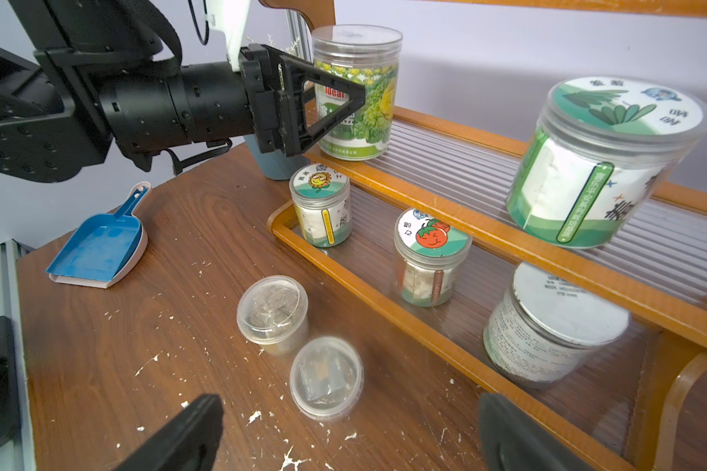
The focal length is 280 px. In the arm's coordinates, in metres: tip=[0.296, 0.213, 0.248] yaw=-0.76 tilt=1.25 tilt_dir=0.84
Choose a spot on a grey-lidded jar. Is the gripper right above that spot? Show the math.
Grey-lidded jar: pixel (553, 333)
Going straight down, the gripper lands: below the picture
Error right in the picture ≈ 0.159 m
Error up in the picture ≈ 0.082 m
Picture right, in the arm's axes = (cos(yaw), sin(yaw)) = (cos(-0.76), sin(-0.76)) = (0.725, -0.689)
Picture up, in the arm's axes = (-sin(yaw), cos(yaw)) = (0.689, 0.725)
Move = error right × picture right + error up × picture up = 0.159 × (0.725, -0.689) + 0.082 × (0.689, 0.725) = (0.172, -0.050) m
New position = tip + move = (0.296, 0.213) + (0.172, -0.050) = (0.468, 0.163) m
Distance to move = √(0.172² + (-0.050)²) = 0.179 m
Lined up (within 0.02 m)? 0.179 ≥ 0.02, so no
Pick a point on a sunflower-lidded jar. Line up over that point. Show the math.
Sunflower-lidded jar: pixel (319, 211)
Going straight down, the gripper lands: below the picture
Error right in the picture ≈ -0.039 m
Error up in the picture ≈ 0.279 m
Picture right, in the arm's axes = (cos(yaw), sin(yaw)) = (cos(-0.76), sin(-0.76)) = (0.725, -0.689)
Picture up, in the arm's axes = (-sin(yaw), cos(yaw)) = (0.689, 0.725)
Move = error right × picture right + error up × picture up = -0.039 × (0.725, -0.689) + 0.279 × (0.689, 0.725) = (0.164, 0.229) m
New position = tip + move = (0.296, 0.213) + (0.164, 0.229) = (0.460, 0.442) m
Distance to move = √(0.164² + 0.229²) = 0.282 m
Lined up before moving (within 0.02 m)? 0.282 ≥ 0.02, so no
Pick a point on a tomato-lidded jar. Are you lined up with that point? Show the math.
Tomato-lidded jar: pixel (429, 260)
Going straight down, the gripper lands: below the picture
Error right in the picture ≈ 0.086 m
Error up in the picture ≈ 0.175 m
Picture right, in the arm's axes = (cos(yaw), sin(yaw)) = (cos(-0.76), sin(-0.76)) = (0.725, -0.689)
Picture up, in the arm's axes = (-sin(yaw), cos(yaw)) = (0.689, 0.725)
Move = error right × picture right + error up × picture up = 0.086 × (0.725, -0.689) + 0.175 × (0.689, 0.725) = (0.183, 0.068) m
New position = tip + move = (0.296, 0.213) + (0.183, 0.068) = (0.479, 0.281) m
Distance to move = √(0.183² + 0.068²) = 0.195 m
Lined up (within 0.02 m)? 0.195 ≥ 0.02, so no
